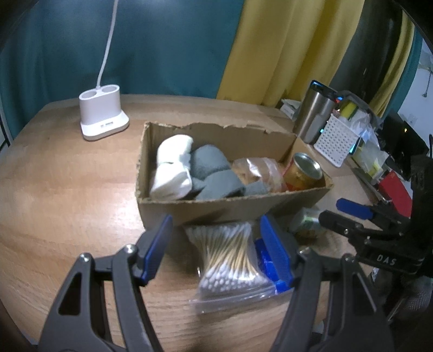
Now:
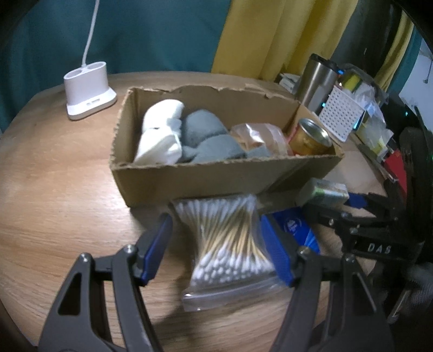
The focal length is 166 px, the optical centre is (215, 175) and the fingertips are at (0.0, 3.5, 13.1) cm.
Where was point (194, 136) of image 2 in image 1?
[202, 170]
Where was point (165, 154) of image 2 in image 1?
[178, 187]
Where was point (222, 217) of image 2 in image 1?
[224, 240]
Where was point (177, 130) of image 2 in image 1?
[187, 164]
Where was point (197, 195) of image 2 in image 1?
[204, 223]
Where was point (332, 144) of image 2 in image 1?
[323, 176]
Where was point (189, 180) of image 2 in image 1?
[199, 211]
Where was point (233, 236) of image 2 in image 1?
[232, 255]
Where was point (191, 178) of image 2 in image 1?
[200, 210]
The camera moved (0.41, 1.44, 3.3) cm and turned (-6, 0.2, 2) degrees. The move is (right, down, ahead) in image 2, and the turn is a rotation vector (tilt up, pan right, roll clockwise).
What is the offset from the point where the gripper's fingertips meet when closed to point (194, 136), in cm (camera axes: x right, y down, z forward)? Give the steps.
In image 1: (202, 170)
Lens distortion: small
Corrected for the turn = (202, 170) rotated by (6, -0.2, -2) degrees = (201, 153)
Shift in y = 153 - 136 = 17 px
Pixels from centre = 153 - 175 = -22 px
Depth = (focal length * move down - pixels from centre * move ahead) / shift = (166 * 1.44 - (-22) * 3.3) / 17 = (239.04 - (-72.6)) / 17 = 311.64 / 17 = 18.3 cm
Right of the camera = (x - centre x) * depth / focal length = (194 - 215) * 18.3 / 166 = -2.3 cm
Down from the camera = (y - centre y) * depth / focal length = (136 - 175) * 18.3 / 166 = -4.3 cm
Offset = (right, down, depth) - fingertips = (-2.3, -4.3, 18.3) - (0.0, 3.5, 13.1) = (-2.3, -7.8, 5.2) cm
Is that point where the fingertips would close? no
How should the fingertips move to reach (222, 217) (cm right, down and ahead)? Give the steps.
In image 1: (224, 240)
Lens distortion: small
Corrected for the turn = (224, 240) rotated by (6, -0.2, -2) degrees = (225, 220)
Shift in x = 225 - 222 = 3 px, too small to triangulate
Depth by eye: about 12.7 cm
Right of the camera = (x - centre x) * depth / focal length = (222 - 215) * 12.7 / 166 = 0.5 cm
Down from the camera = (y - centre y) * depth / focal length = (217 - 175) * 12.7 / 166 = 3.2 cm
Offset = (right, down, depth) - fingertips = (0.5, 3.2, 12.7) - (0.0, 3.5, 13.1) = (0.5, -0.3, -0.4) cm
Is that point where the fingertips would close? yes
